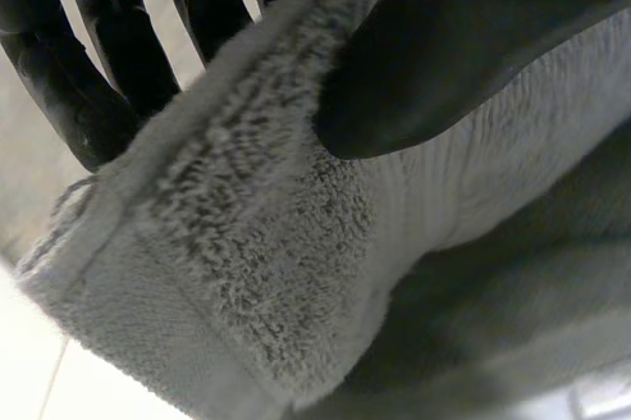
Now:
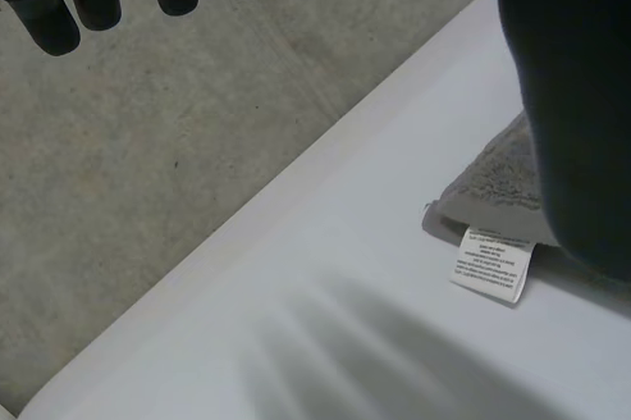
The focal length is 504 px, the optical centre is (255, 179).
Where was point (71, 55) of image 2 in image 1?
out of view
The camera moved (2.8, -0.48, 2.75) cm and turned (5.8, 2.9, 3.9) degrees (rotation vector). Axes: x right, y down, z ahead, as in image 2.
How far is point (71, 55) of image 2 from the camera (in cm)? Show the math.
Match in image 1: out of view, so can't triangulate
Depth ~ 60.7 cm
